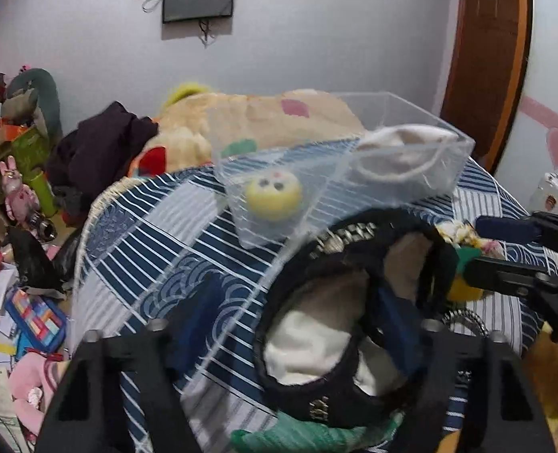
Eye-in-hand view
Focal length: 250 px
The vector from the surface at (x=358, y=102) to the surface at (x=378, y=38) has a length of 65.3in.
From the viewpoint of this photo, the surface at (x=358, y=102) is 11.8in away.
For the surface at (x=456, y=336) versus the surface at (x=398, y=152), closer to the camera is the surface at (x=456, y=336).
